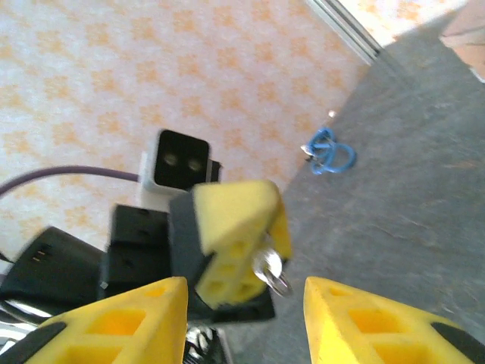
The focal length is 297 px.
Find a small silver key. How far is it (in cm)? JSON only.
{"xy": [272, 270], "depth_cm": 13.9}
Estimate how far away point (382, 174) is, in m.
0.436
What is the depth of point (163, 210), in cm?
20.6
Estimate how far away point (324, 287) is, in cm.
8.1
